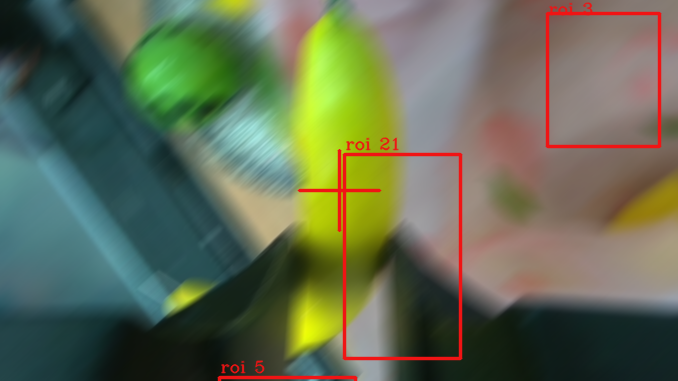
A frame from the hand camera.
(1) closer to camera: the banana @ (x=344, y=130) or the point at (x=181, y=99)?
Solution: the banana @ (x=344, y=130)
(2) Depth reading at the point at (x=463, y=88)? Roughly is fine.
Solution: roughly 30 centimeters
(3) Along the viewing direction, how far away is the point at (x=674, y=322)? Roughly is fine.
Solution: roughly 3 centimeters
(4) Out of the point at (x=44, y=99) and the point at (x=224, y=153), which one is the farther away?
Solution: the point at (x=44, y=99)
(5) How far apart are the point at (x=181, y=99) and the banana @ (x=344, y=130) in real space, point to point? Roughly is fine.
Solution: roughly 24 centimeters
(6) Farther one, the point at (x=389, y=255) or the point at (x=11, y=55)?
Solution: the point at (x=11, y=55)
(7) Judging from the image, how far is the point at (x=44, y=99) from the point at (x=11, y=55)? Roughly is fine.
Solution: roughly 5 centimeters
